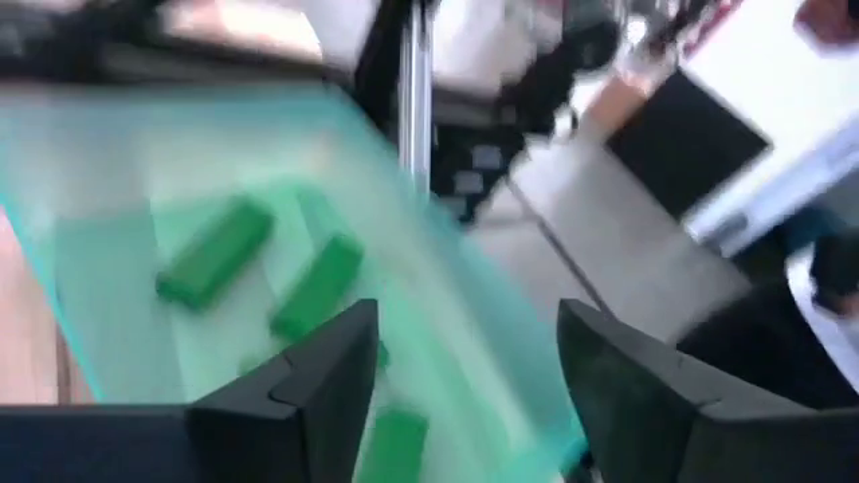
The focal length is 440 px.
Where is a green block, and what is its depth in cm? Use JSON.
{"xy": [207, 266], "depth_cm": 23.2}
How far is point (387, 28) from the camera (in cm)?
34.5
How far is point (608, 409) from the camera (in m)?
0.081
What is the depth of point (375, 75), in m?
0.369
